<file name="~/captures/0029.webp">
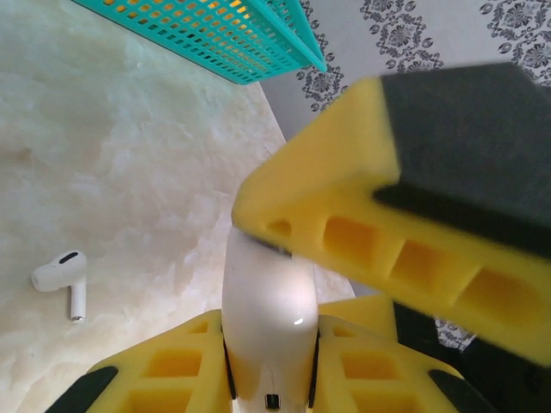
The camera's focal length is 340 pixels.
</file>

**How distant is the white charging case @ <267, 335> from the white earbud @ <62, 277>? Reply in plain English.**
Roughly 12.5 centimetres in a straight line.

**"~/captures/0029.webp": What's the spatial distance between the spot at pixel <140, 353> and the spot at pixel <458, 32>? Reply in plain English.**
Approximately 57.1 centimetres.

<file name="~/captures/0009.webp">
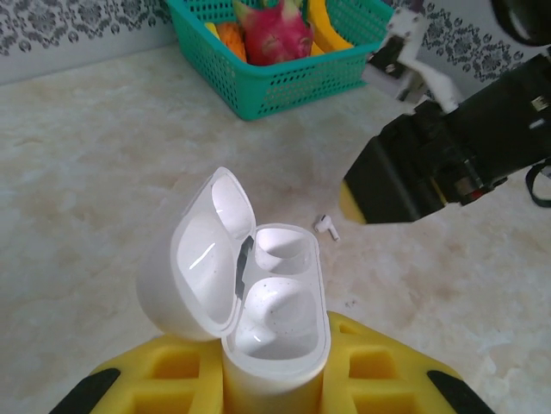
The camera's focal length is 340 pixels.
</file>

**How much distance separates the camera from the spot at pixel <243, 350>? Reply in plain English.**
Its depth is about 6.5 centimetres.

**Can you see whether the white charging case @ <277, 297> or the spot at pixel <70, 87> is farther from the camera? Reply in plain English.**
the spot at pixel <70, 87>

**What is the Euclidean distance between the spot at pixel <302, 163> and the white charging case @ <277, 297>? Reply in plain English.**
Looks like 38.9 centimetres.

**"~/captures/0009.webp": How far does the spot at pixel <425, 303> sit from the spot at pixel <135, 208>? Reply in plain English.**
It's about 32.7 centimetres.

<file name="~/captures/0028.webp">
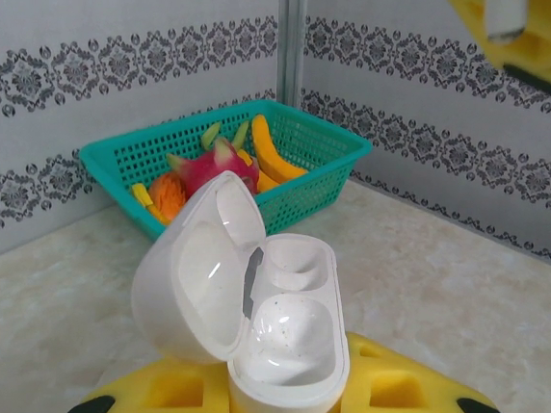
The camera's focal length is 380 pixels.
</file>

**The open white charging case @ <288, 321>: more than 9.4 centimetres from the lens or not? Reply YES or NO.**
NO.

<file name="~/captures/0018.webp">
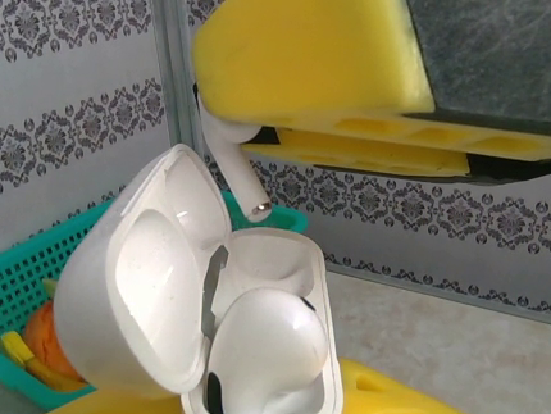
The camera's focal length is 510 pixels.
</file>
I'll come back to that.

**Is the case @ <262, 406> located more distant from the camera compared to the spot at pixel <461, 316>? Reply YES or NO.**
NO.

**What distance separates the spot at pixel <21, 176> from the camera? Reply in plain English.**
The camera is 56.7 centimetres from the spot at pixel <21, 176>.

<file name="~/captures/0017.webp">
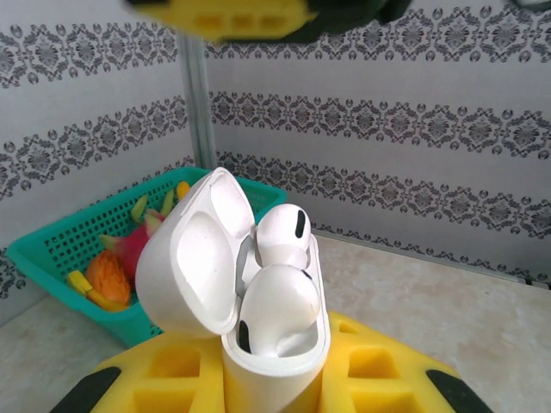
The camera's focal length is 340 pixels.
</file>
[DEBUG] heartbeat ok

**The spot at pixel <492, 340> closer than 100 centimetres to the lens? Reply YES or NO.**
YES.

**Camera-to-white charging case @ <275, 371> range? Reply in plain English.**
Looks like 5.8 centimetres.

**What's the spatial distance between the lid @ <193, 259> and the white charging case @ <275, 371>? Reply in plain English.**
~2.4 centimetres

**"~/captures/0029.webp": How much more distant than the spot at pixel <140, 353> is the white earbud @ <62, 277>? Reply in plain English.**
8.3 centimetres.

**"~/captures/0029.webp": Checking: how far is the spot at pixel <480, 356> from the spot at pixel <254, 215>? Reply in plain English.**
My estimate is 9.7 centimetres.

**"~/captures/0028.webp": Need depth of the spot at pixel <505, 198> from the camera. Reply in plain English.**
About 59.3 centimetres.

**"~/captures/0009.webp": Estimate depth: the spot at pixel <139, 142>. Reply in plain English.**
Its depth is about 42.2 centimetres.

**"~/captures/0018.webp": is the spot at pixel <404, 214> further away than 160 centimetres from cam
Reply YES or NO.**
NO.

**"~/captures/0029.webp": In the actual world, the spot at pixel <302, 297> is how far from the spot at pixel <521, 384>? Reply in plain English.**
Estimated: 7.0 centimetres.

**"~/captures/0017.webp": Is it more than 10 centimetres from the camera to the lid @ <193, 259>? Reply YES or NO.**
NO.

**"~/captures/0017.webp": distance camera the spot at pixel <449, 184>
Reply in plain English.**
Roughly 57.7 centimetres from the viewpoint.

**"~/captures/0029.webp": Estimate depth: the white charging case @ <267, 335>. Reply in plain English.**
Maybe 6.6 centimetres.

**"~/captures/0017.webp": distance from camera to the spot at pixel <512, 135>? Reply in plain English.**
Maybe 50.3 centimetres.

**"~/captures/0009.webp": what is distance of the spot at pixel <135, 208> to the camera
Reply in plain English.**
Depth: 36.4 centimetres.

